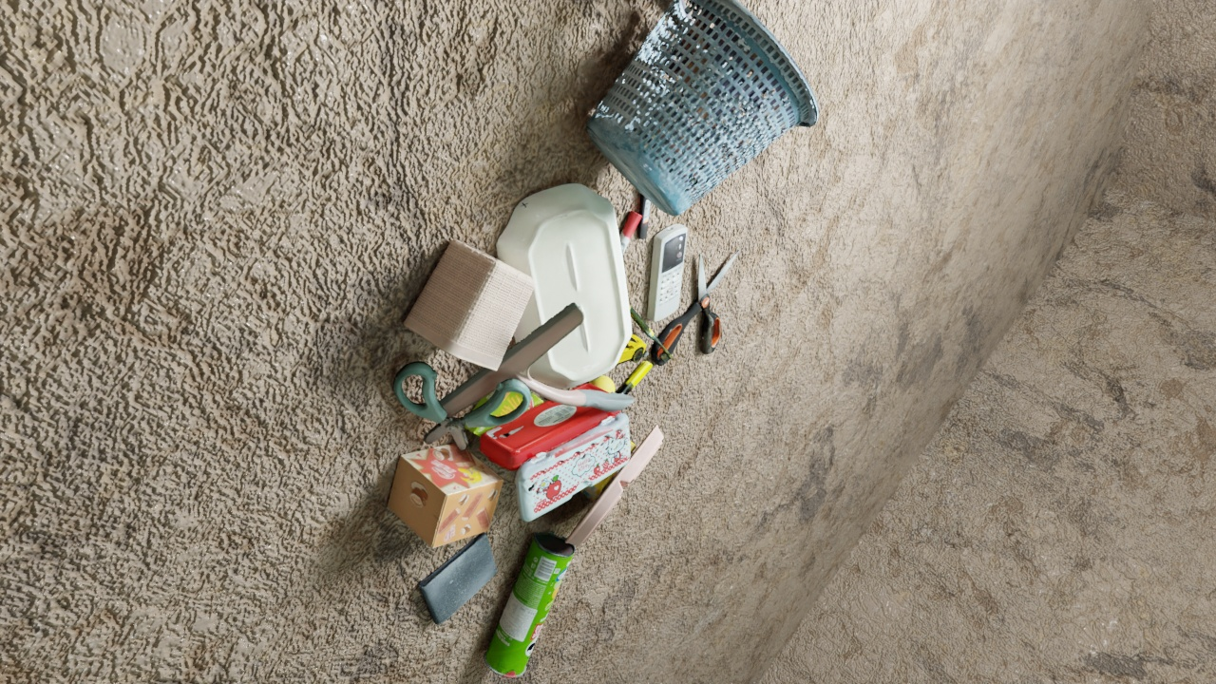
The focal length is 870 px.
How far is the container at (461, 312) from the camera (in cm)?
95.3
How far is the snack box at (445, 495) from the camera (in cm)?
106.7
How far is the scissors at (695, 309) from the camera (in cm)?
139.8
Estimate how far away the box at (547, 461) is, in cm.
114.2
